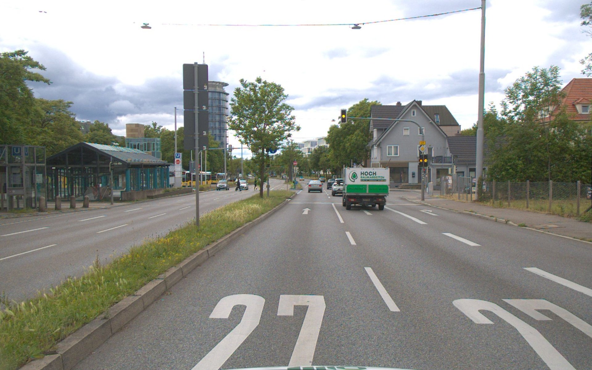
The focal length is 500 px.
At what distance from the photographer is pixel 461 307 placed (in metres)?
6.20

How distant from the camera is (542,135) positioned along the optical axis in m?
29.5

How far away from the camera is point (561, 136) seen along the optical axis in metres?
28.8

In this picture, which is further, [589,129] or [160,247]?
[589,129]

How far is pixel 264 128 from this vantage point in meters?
29.8

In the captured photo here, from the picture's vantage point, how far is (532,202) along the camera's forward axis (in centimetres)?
2713

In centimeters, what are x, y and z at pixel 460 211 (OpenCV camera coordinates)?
(777, 138, 2427)

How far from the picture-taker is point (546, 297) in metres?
6.75

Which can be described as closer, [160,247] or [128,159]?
[160,247]

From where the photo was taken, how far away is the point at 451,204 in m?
29.5

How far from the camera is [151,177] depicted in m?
48.9

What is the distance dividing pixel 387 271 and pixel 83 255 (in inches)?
266

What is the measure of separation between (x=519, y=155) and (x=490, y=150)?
5.42 ft

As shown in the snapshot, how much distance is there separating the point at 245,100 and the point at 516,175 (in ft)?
54.1

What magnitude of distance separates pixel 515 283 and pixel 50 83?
124 ft

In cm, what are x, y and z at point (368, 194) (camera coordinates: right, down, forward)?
(333, 58, 2456)

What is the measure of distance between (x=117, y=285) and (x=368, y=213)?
17969 mm

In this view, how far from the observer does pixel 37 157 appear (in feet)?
91.8

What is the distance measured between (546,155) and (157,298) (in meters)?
27.5

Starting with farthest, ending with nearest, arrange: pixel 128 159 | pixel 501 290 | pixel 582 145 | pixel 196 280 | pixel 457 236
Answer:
pixel 128 159 > pixel 582 145 > pixel 457 236 > pixel 196 280 > pixel 501 290

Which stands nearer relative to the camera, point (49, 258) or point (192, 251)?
point (192, 251)

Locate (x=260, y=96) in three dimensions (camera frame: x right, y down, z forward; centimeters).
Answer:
(-253, -512, 3145)

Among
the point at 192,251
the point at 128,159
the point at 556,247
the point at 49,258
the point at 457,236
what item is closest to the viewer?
the point at 192,251
